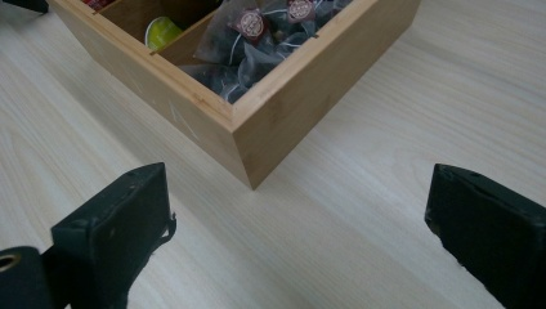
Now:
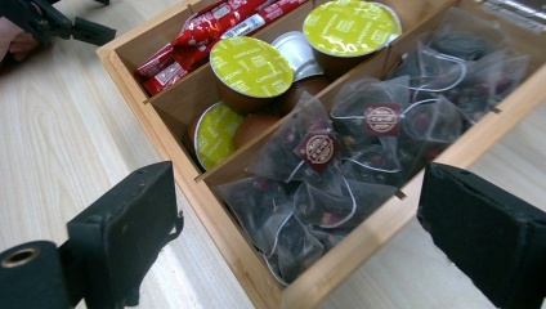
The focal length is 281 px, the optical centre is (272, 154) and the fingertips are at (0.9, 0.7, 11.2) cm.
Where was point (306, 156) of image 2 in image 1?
[242, 30]
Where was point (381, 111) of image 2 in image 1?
[299, 2]
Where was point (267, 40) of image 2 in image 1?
out of view
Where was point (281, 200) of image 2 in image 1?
[228, 82]
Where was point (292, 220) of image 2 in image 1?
[239, 89]
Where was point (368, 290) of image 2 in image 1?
[316, 154]
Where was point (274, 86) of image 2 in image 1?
out of view
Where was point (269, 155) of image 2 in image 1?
[212, 40]
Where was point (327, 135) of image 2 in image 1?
[257, 13]
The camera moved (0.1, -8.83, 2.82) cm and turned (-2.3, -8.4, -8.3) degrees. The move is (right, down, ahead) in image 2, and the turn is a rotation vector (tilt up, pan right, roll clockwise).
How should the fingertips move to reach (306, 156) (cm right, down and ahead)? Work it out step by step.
Same point in image 1: (242, 30)
Lens distortion: small
Without the rotation = (242, 30) rotated by (2.3, 8.4, 8.3) degrees = (302, 16)
Disparity in y = 16 − 156 = -140 px
Pixels from centre = 16 − 154 = -138 px
Depth = (focal length × move down − pixels from centre × move ahead) ÷ disparity = (281 × (-8.83) − (-138) × 2.82) ÷ (-140) = (-2481.23 − (-389.16)) ÷ (-140) = -2092.07 ÷ (-140) = 14.9 cm
Right of the camera = (x − centre x) × depth ÷ focal length = (306 − 272) × 14.9 ÷ 281 = 1.8 cm
Down from the camera = (y − centre y) × depth ÷ focal length = (156 − 154) × 14.9 ÷ 281 = 0.1 cm
Offset = (right, down, depth) − fingertips = (1.8, 0.1, 14.9) − (0.9, 0.7, 11.2) = (0.9, -0.6, 3.7) cm
Between the fingers? no
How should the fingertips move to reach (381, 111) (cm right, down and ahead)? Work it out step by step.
Same point in image 1: (299, 2)
Lens distortion: small
Without the rotation = (299, 2) rotated by (2.3, 8.4, 8.3) degrees = (367, -9)
Disparity in y = -9 − 111 = -120 px
Pixels from centre = -9 − 154 = -163 px
Depth = (focal length × move down − pixels from centre × move ahead) ÷ disparity = (281 × (-8.83) − (-163) × 2.82) ÷ (-120) = (-2481.23 − (-459.66)) ÷ (-120) = -2021.57 ÷ (-120) = 16.8 cm
Right of the camera = (x − centre x) × depth ÷ focal length = (381 − 272) × 16.8 ÷ 281 = 6.5 cm
Down from the camera = (y − centre y) × depth ÷ focal length = (111 − 154) × 16.8 ÷ 281 = -2.6 cm
Offset = (right, down, depth) − fingertips = (6.5, -2.6, 16.8) − (0.9, 0.7, 11.2) = (5.6, -3.3, 5.6) cm
Between the fingers? no
